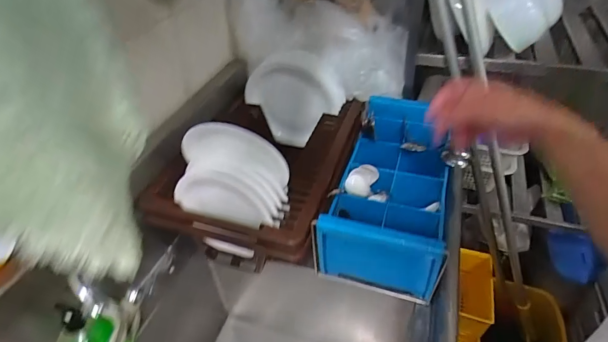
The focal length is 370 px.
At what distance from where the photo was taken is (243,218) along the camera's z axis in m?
0.674

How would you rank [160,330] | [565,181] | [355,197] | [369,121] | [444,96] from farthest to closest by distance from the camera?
1. [565,181]
2. [160,330]
3. [369,121]
4. [355,197]
5. [444,96]

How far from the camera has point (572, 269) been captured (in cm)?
115.2

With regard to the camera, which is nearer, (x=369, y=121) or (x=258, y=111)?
(x=369, y=121)

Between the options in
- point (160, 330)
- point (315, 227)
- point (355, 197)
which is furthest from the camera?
point (160, 330)

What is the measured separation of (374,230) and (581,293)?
0.828 m

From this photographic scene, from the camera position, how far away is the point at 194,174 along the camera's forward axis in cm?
62.1

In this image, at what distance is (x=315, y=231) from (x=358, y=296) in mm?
268

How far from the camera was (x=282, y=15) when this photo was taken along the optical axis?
1.017 meters

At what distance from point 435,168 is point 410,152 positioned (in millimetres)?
60

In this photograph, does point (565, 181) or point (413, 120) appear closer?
point (413, 120)

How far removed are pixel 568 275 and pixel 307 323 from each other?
834 mm

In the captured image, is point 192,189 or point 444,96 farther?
point 192,189

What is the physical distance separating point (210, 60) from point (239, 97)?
279mm

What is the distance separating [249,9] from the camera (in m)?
1.076

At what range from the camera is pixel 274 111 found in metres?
0.954

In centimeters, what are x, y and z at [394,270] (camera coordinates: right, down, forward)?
(15.8, 17.4, 64.7)

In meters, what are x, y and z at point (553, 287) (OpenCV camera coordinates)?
(0.795, 0.372, 1.184)

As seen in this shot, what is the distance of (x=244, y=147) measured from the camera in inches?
24.23

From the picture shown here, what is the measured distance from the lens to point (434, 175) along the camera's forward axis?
75.8 cm

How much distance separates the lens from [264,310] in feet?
3.100

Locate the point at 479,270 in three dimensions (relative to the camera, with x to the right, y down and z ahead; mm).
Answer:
(562, 318, 1185)

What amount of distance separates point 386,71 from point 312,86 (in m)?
0.192
